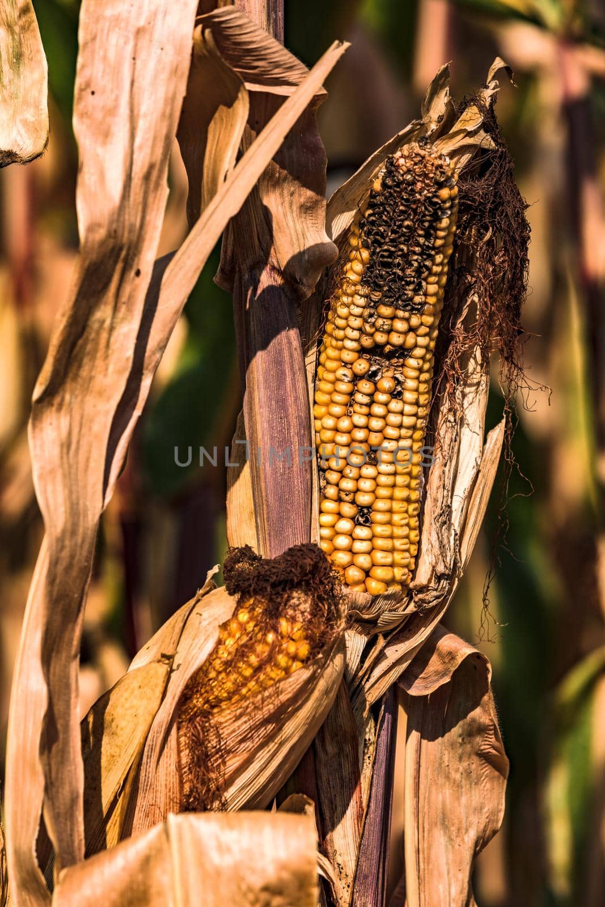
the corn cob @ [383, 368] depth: 18.3 in.
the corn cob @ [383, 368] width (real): 1.7 in.
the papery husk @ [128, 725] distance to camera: 17.1 in.
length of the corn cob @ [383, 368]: 6.9 in.
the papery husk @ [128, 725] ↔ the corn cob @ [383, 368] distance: 6.5 in.
